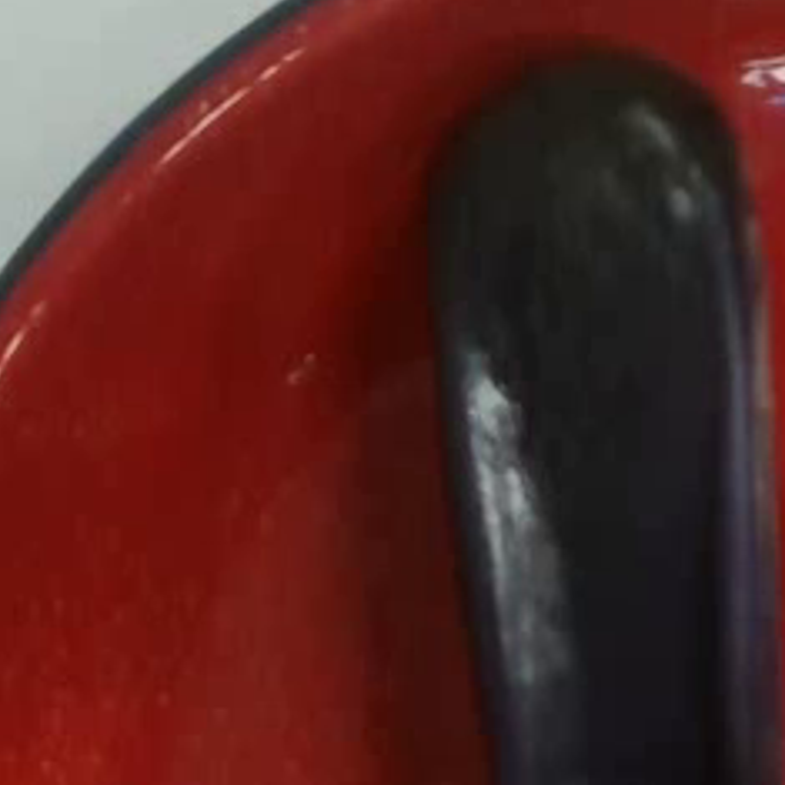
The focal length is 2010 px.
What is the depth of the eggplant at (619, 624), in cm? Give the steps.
Real size ≈ 3.2 cm
Edge pixels: (475, 636), (775, 613)
Apparent size = √((775 − 475)² + (636 − 613)²) = 301 px
Distance from the camera = focal length × real size / apparent size = 2010 × 3.2 / 301 = 21.4 cm
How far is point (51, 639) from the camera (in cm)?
24.7
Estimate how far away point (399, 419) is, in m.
0.249
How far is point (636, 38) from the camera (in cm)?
23.9
